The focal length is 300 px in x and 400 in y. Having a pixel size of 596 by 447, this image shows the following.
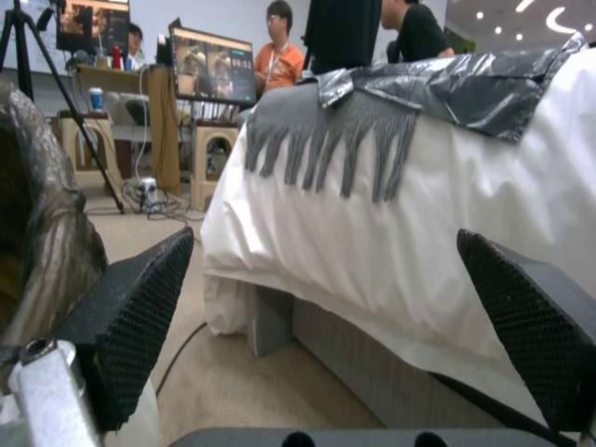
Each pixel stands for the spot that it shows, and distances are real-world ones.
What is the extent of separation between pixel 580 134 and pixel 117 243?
1490 mm

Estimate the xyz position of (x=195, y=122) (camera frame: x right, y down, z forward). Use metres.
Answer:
(-0.589, -0.425, 1.669)

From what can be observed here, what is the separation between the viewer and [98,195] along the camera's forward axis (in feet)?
6.135

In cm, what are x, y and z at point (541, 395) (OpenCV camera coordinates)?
(6.4, 3.5, 8.1)

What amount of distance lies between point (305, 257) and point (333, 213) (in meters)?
0.088

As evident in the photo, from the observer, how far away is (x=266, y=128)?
592 millimetres

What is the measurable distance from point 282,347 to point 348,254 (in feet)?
1.479

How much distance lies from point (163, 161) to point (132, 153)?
16.48 inches

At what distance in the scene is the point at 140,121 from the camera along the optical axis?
2214mm

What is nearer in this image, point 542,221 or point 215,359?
point 542,221

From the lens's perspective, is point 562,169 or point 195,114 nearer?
point 562,169

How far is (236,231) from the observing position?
2.052 feet

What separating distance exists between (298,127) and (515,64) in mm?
313

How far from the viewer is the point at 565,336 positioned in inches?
2.89

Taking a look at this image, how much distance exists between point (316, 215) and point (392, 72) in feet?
0.645

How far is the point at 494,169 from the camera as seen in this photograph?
12.53 inches

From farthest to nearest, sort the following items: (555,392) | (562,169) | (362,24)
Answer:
(362,24)
(562,169)
(555,392)

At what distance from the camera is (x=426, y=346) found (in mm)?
363

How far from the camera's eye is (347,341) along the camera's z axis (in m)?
0.673

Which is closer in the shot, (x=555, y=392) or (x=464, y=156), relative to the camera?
(x=555, y=392)

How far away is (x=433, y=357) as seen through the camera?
35.5 centimetres

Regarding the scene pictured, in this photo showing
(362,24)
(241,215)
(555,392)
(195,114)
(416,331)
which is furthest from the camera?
(195,114)

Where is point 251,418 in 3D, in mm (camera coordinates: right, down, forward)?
(-105, 305, 630)
